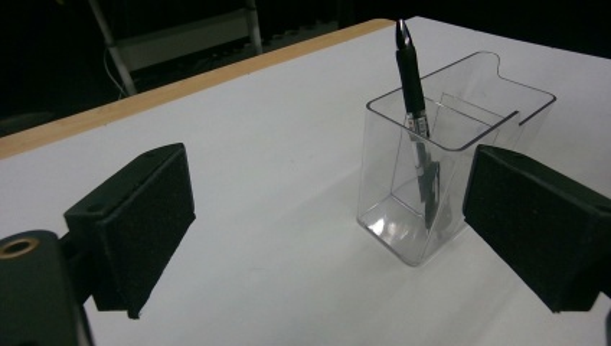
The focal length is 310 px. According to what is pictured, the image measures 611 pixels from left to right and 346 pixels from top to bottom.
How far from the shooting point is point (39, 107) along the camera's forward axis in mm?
1576

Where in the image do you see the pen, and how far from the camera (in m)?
(414, 94), 0.149 m

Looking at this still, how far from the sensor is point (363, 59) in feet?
1.594

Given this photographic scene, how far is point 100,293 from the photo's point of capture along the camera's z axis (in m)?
0.063

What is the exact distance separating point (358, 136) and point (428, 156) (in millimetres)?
179

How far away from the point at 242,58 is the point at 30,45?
44.71 inches

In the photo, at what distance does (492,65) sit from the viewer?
9.14 inches

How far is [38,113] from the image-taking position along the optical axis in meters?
1.595

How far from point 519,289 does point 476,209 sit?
158mm

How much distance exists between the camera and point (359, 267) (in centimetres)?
21.8

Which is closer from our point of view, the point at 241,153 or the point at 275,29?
the point at 241,153

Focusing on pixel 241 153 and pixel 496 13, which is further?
pixel 496 13

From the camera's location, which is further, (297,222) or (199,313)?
(297,222)

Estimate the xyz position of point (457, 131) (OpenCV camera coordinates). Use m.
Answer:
(0.111, -0.030, 0.228)

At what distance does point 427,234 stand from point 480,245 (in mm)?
67

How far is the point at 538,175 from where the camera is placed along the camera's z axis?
0.070 m

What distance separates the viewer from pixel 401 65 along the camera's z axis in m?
0.143

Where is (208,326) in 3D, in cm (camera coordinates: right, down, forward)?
(-6.0, 9.5, 19.2)

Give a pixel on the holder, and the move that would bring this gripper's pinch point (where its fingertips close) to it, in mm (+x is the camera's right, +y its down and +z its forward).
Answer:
(433, 180), offset (57, 2, 53)
